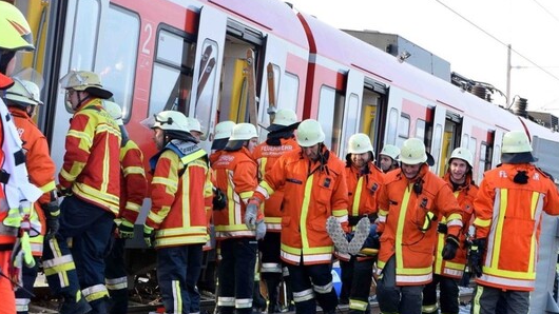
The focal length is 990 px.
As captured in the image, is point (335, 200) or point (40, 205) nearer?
point (40, 205)

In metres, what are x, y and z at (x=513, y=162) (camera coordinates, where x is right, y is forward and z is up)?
(1.98, 8.32, -0.05)

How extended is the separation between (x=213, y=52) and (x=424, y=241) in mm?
2879

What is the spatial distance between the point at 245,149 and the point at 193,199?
1.22 m

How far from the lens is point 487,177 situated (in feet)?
27.4

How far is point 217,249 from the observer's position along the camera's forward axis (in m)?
10.2

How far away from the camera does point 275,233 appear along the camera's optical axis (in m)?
9.74

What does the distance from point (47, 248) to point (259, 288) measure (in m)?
3.62

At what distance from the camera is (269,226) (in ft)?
31.8

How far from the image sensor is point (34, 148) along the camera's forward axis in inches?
245

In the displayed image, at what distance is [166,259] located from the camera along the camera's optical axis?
8397 millimetres

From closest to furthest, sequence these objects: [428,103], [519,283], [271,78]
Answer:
[519,283]
[271,78]
[428,103]

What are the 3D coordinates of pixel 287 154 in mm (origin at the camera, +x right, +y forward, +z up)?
(72, 8985, 24)

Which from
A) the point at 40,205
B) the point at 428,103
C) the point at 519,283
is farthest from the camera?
the point at 428,103

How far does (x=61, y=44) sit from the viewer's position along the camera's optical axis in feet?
25.5

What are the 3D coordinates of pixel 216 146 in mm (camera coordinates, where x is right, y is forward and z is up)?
(-631, 9961, 101)

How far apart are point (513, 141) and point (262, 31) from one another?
3.59 meters

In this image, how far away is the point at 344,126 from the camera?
12.9 metres

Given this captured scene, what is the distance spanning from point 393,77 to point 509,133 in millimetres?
6502

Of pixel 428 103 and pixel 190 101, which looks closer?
pixel 190 101

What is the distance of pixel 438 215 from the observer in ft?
28.4

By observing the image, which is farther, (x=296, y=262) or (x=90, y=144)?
(x=296, y=262)

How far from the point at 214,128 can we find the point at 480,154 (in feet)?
31.3
